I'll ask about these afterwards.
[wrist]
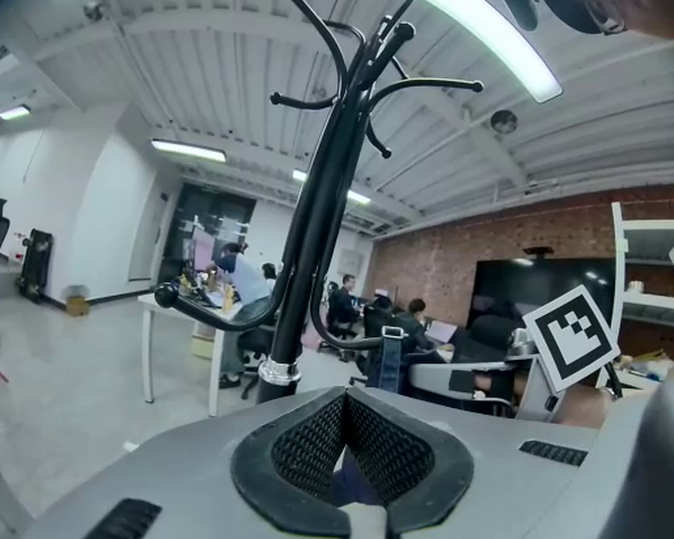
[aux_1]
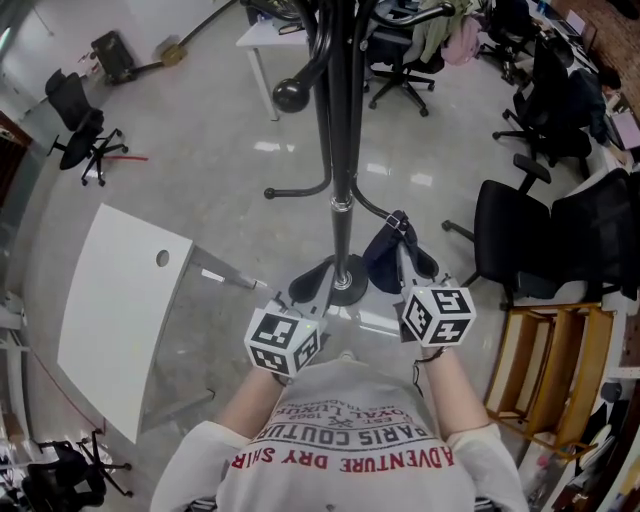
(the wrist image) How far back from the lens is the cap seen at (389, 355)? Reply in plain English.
It's about 0.7 ft away.

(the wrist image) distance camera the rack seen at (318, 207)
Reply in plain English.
Somewhere near 0.7 ft.

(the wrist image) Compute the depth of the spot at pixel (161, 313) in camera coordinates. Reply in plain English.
The camera is 8.4 ft from the spot at pixel (161, 313).

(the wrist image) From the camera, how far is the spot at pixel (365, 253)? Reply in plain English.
16.0 ft, roughly.

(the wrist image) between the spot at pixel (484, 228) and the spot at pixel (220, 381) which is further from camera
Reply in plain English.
The spot at pixel (484, 228) lies farther out.

